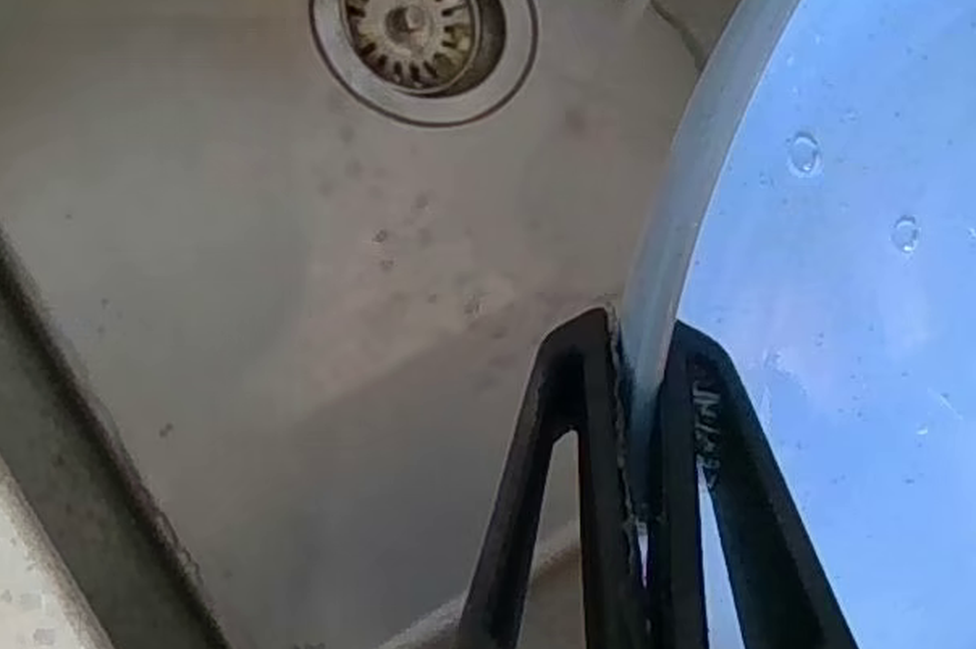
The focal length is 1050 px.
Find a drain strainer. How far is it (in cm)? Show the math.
Pixel: (424, 8)
Edges: (312, 18), (534, 18)
Apparent size = 534 − 312 = 222 px
Real size ≈ 11.8 cm
Depth = focal length × real size ÷ apparent size = 1050 × 11.8 ÷ 222 = 55.8 cm
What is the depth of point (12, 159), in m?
0.46
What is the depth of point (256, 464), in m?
0.47
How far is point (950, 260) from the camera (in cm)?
18.1
